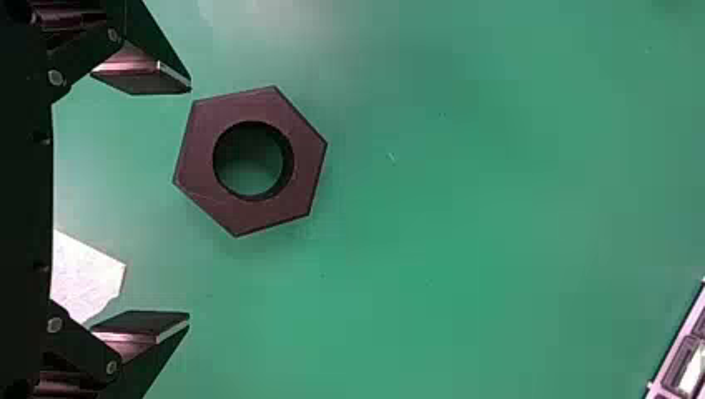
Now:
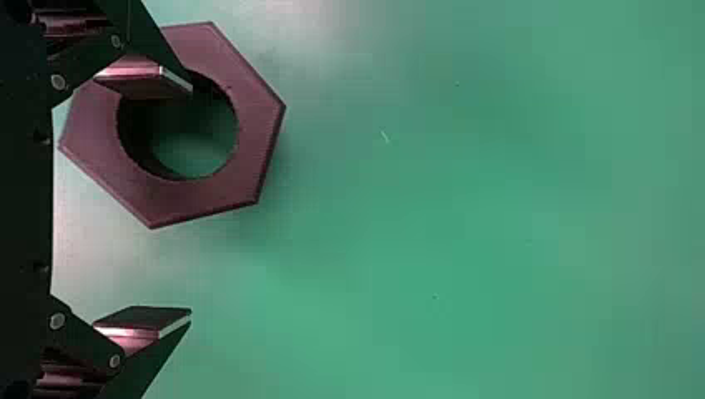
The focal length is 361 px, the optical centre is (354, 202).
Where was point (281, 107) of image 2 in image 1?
[325, 144]
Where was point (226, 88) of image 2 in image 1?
[286, 133]
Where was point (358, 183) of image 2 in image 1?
[372, 194]
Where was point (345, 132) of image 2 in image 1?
[361, 155]
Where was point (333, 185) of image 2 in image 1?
[353, 196]
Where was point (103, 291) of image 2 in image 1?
[181, 286]
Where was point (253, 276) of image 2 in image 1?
[293, 270]
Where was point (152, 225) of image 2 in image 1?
[235, 234]
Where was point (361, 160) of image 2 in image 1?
[374, 176]
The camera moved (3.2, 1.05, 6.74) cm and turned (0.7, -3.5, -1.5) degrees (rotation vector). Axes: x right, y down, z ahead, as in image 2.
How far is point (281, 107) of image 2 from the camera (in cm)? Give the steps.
In image 1: (325, 144)
Lens distortion: small
Corrected for the turn = (325, 144) rotated by (-0.7, 3.5, 1.5) degrees = (349, 148)
Shift in x = 349 - 281 = 68 px
Pixels from centre = 349 - 354 = -5 px
Depth = (focal length * move right - pixels from centre * move ahead) / shift = (361 * 3.2 - (-5) * 6.74) / 68 = (1155.2 - (-33.7)) / 68 = 1188.9 / 68 = 17.5 cm
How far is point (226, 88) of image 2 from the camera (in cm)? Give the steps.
In image 1: (286, 133)
Lens distortion: small
Corrected for the turn = (286, 133) rotated by (-0.7, 3.5, 1.5) degrees = (310, 137)
Shift in x = 310 - 226 = 84 px
Pixels from centre = 310 - 354 = -44 px
Depth = (focal length * move right - pixels from centre * move ahead) / shift = (361 * 3.2 - (-44) * 6.74) / 84 = (1155.2 - (-296.56)) / 84 = 1451.76 / 84 = 17.3 cm
